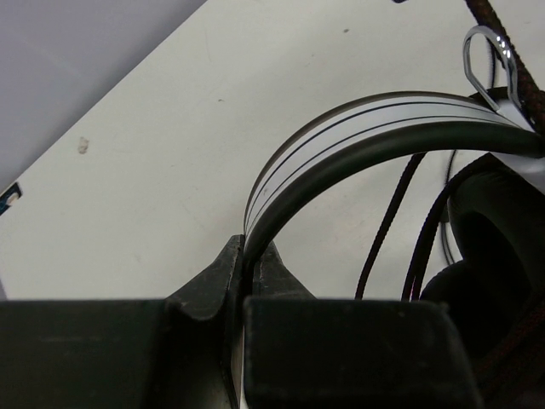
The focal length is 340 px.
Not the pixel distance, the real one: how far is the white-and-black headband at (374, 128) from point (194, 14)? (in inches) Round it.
22 inches
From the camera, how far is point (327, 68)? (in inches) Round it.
18 inches
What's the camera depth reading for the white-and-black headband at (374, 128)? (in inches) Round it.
4 inches
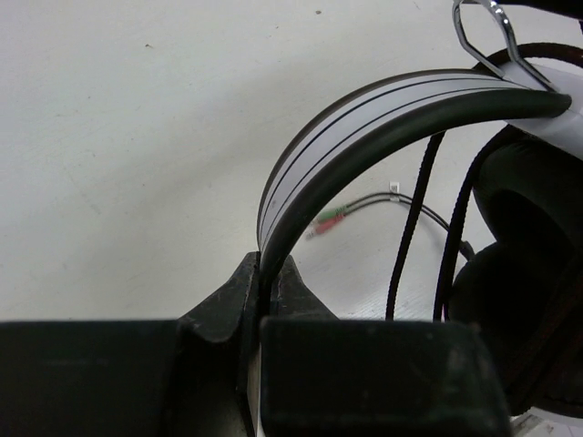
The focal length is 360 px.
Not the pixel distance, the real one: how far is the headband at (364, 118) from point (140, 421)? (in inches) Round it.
4 inches
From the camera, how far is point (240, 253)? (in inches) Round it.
15 inches
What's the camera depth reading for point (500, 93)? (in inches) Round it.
4 inches
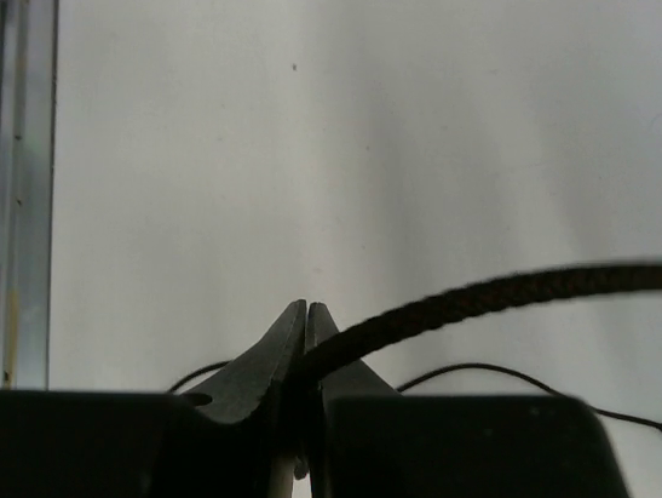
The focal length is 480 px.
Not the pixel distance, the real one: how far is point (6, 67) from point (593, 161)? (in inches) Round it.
22 inches
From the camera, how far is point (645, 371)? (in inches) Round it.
16 inches
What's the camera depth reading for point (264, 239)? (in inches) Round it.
15 inches
